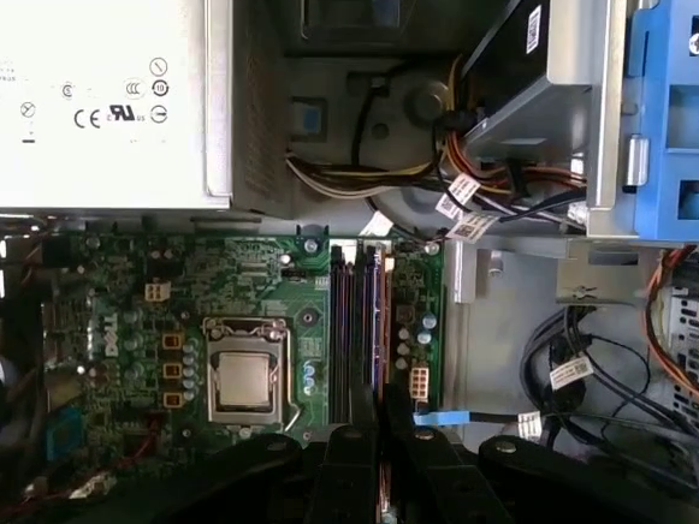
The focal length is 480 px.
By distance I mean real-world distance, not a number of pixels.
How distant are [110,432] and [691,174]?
32.2 cm

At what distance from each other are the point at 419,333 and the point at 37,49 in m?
0.223

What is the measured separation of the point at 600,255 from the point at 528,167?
0.067 metres

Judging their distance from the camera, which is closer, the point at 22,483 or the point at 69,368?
the point at 22,483

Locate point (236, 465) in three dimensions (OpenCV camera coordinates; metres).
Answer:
(-0.024, 0.044, 0.100)

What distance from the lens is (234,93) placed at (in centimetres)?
14.2

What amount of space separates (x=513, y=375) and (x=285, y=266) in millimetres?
163

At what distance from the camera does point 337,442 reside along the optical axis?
11.4 cm

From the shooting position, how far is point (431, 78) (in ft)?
0.950

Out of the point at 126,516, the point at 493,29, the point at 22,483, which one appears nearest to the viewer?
the point at 126,516

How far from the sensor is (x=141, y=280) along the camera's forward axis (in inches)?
11.27

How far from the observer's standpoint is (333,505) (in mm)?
83

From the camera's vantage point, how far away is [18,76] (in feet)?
0.456

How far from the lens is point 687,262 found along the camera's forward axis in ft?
0.831

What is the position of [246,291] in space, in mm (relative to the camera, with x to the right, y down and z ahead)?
(-63, 18, 287)

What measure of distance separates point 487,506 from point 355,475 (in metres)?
0.026

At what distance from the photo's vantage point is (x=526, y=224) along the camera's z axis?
0.935ft

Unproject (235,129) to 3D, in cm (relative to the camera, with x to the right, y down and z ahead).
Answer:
(-3.4, -4.0, 14.4)

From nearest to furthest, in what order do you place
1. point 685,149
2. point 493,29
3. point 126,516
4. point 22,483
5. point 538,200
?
1. point 126,516
2. point 685,149
3. point 493,29
4. point 22,483
5. point 538,200

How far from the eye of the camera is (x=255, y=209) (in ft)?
0.597

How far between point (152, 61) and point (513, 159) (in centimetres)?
20.0

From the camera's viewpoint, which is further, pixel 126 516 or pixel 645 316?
pixel 645 316

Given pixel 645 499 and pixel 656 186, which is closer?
pixel 645 499
